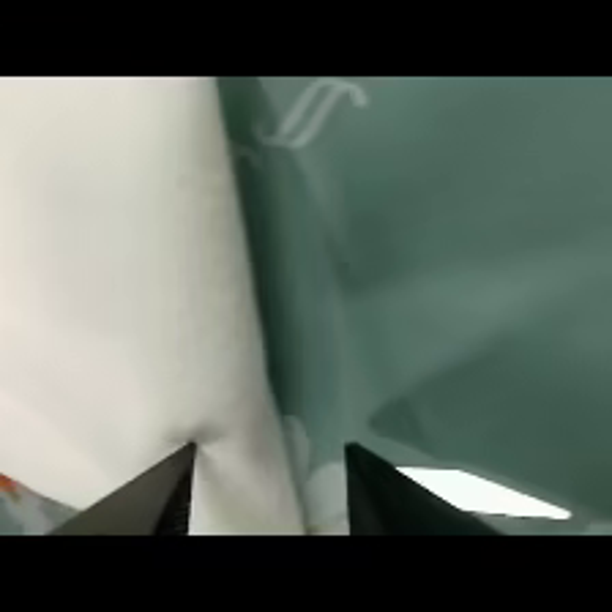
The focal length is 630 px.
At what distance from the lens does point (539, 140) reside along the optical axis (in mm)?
109

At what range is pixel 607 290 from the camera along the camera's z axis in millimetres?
112

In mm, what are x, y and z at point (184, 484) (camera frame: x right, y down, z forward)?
(-22, 40, 170)

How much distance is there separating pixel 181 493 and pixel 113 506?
1.14 inches

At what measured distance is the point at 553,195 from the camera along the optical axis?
0.11m

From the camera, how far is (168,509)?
0.15 meters

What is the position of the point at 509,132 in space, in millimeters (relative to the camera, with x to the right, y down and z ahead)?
(43, -37, 112)

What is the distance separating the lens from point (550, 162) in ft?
0.36

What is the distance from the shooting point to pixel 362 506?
0.553 feet

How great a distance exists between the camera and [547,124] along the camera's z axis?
10.7cm

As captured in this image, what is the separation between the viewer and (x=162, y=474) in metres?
0.17

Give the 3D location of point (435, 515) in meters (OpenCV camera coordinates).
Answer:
(0.038, 0.040, 0.142)

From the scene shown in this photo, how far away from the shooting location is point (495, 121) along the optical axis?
113mm
